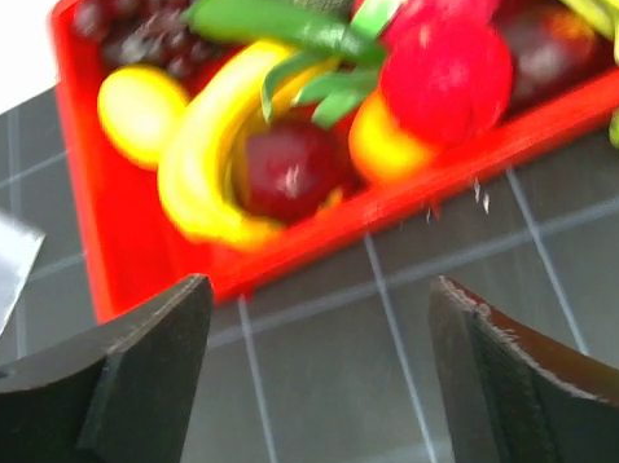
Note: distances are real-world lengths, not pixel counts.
The direct distance between pixel (544,192) and pixel (374,232) works out to 11cm.
Relative to the camera, pixel (598,131) sits at a depth of 32cm.
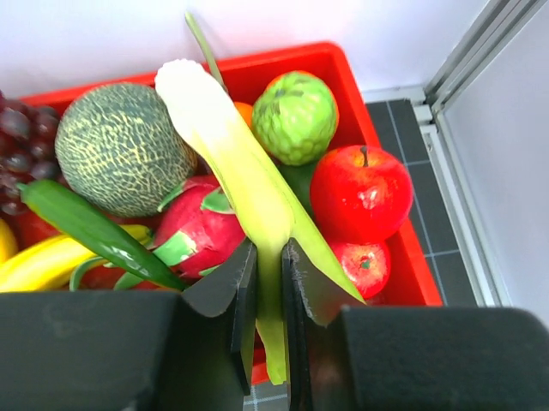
The direct distance between pixel (462,21) and pixel (459,36) works out to 2cm.
Relative to the camera, pixel (360,380) sits at a depth of 3cm.
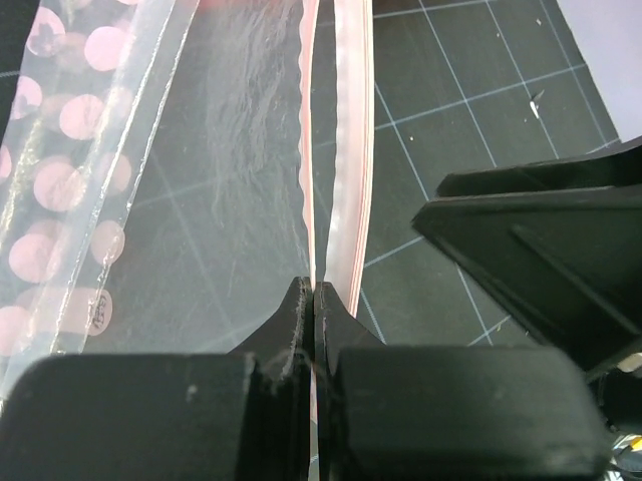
The direct distance between pixel (61,219) and pixel (543,197) works out to 26cm.
Relative to the camera, pixel (543,197) sits at a depth of 13cm.
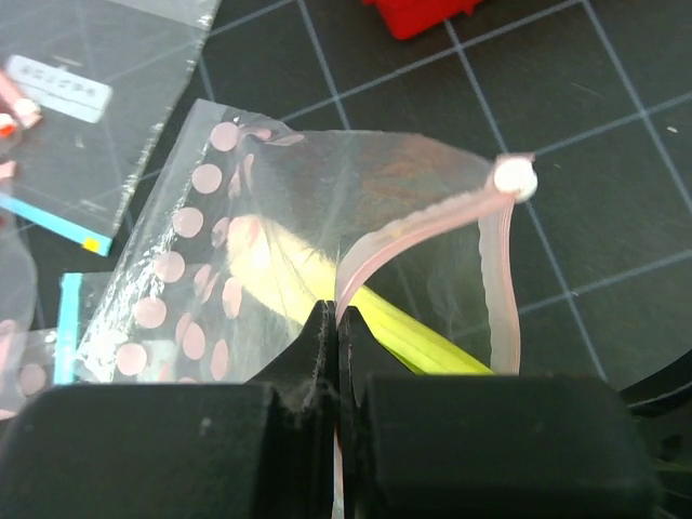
The direct distance between pixel (588,328) and pixel (648,220) works out to 9cm.
Relative to the camera, pixel (648,220) sits at a depth of 31cm.
